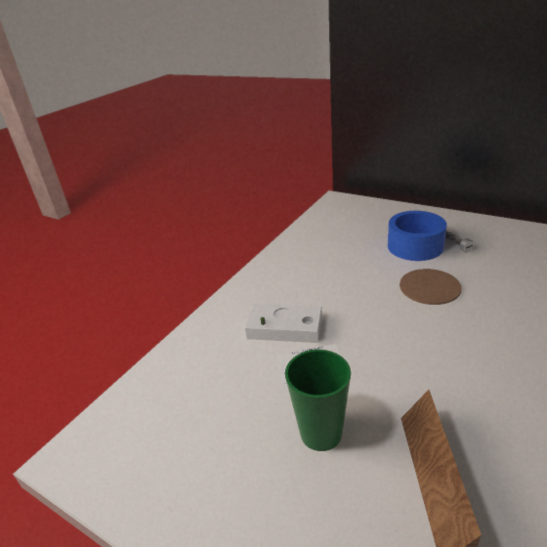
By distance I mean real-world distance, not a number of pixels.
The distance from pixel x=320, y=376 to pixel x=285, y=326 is 0.151 m.
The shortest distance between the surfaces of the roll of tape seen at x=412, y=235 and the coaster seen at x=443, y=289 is 0.030 m.
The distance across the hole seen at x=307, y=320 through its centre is 0.018 m.
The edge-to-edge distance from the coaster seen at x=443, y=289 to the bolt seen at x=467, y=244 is 0.074 m.
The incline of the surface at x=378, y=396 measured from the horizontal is 0°.
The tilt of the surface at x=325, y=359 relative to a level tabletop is 84°.
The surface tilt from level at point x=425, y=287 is 0°.
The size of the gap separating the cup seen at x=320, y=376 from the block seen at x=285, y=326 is 0.125 m.
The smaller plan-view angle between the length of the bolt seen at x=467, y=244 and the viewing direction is 22°.
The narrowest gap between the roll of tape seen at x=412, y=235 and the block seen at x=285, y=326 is 0.210 m.
